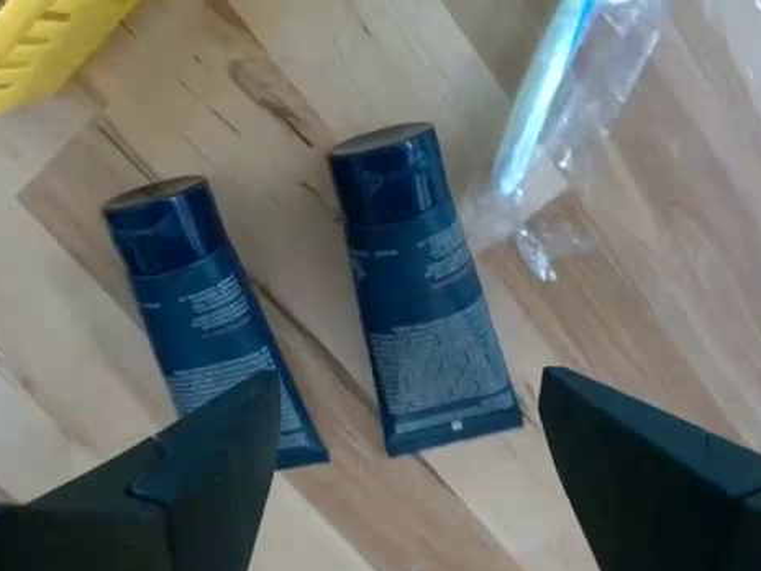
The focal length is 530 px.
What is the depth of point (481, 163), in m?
0.154
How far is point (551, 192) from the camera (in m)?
0.155
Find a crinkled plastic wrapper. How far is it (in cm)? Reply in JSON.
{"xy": [597, 43], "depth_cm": 14.2}
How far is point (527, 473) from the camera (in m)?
0.186
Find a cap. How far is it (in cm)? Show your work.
Position in the image: (386, 164)
Edges: (336, 191), (442, 160)
Apparent size = √((442 − 336)² + (191 − 160)²) = 110 px
True size ≈ 2.8 cm
Distance = focal length × true size ÷ apparent size = 530 × 2.8 ÷ 110 = 13.5 cm
